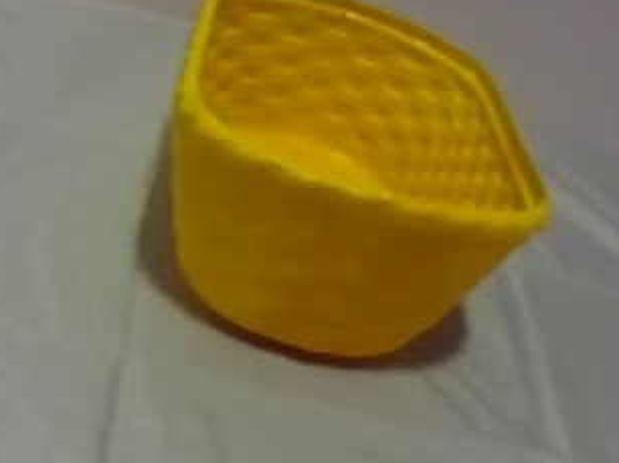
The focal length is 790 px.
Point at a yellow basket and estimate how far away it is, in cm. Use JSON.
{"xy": [361, 197], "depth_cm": 29.8}
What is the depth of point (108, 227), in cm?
40.4
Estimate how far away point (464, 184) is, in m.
0.43
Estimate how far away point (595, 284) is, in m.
0.51
